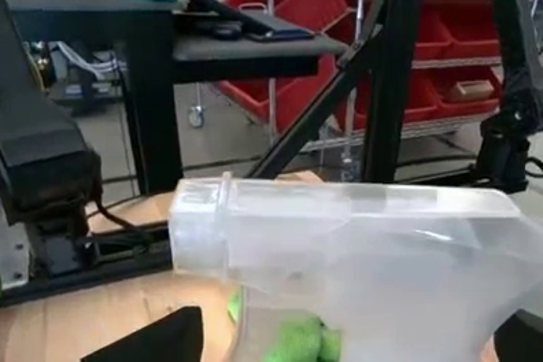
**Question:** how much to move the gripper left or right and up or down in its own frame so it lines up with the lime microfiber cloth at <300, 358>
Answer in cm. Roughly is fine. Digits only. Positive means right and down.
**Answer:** (-2, 14)

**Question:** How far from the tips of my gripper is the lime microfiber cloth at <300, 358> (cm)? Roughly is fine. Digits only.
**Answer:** 24

